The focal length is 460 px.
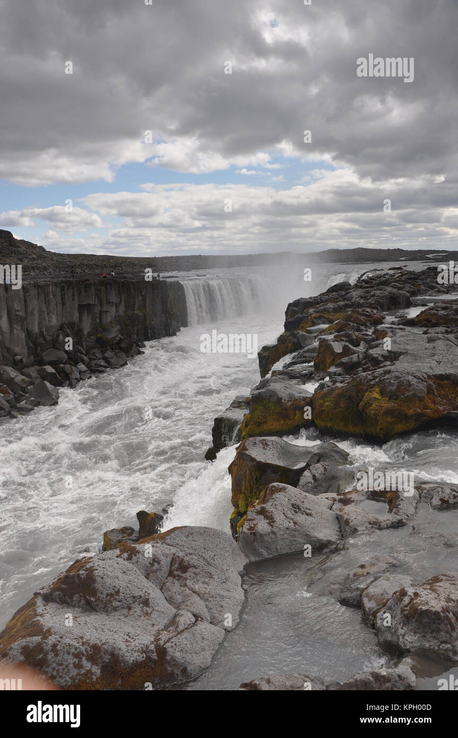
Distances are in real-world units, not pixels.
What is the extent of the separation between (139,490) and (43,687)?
399 inches

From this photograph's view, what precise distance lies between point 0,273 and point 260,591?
2917cm

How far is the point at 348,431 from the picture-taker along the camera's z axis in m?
11.6

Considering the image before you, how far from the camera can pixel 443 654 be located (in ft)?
14.4

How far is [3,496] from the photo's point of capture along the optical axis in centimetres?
1466

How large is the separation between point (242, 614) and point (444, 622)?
2.31 meters

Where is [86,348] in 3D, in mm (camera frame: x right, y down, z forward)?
(-9270, -1366, 30281)

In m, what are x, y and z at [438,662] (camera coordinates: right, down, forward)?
(1.95, 2.73, 4.33)

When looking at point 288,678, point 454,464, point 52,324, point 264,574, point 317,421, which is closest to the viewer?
point 288,678

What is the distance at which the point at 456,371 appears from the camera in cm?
1211

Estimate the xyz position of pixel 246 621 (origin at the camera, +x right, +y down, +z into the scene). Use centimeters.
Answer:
(21, 300, 552)

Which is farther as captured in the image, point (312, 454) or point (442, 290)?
point (442, 290)

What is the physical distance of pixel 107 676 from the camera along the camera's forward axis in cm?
453

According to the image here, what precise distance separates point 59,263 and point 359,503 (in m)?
77.2

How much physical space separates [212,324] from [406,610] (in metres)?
39.6

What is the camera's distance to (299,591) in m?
5.95

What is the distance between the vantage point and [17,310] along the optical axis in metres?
26.7

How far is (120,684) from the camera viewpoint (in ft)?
14.9

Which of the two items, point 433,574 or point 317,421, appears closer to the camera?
point 433,574

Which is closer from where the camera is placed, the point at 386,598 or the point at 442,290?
the point at 386,598

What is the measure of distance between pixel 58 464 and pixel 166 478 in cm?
461

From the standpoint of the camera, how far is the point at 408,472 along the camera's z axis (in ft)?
29.9

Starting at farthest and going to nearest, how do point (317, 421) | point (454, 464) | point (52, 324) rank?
point (52, 324)
point (317, 421)
point (454, 464)
